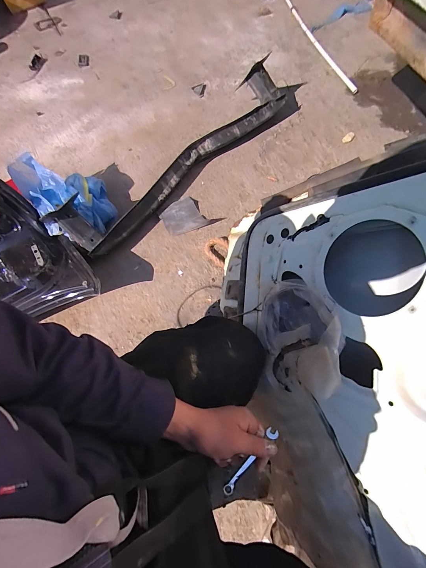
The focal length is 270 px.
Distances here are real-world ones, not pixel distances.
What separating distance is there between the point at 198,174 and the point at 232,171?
142 millimetres

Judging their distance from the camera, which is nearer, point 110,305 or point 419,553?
point 419,553

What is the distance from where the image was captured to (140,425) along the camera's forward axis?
374 mm

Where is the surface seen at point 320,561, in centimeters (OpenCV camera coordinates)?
(14.8, 38.4, 40.5)

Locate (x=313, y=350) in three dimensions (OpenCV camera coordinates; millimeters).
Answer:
(152, 100, 430)

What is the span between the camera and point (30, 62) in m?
1.59

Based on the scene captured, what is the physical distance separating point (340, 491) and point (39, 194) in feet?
3.68

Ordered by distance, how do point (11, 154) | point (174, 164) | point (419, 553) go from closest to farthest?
point (419, 553), point (174, 164), point (11, 154)

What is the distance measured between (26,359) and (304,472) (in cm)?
44.9

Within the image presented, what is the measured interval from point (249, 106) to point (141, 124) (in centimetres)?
54.2

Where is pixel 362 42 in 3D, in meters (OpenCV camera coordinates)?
(0.789, -1.278, 1.443)

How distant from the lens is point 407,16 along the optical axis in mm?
821

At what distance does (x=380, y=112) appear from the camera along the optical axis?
125.9 cm

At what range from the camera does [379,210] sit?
0.41 m

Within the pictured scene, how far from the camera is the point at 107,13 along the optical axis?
5.691ft

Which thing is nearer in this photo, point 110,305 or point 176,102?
point 110,305

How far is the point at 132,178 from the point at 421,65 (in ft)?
3.33

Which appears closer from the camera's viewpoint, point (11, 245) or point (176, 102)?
point (11, 245)

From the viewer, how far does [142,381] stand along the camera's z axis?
1.292 feet

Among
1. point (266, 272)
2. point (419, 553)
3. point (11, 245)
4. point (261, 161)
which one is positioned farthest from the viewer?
point (261, 161)

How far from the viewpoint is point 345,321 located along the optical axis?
0.43m

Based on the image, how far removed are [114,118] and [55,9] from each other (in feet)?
4.25

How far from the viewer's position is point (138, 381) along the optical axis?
390 millimetres
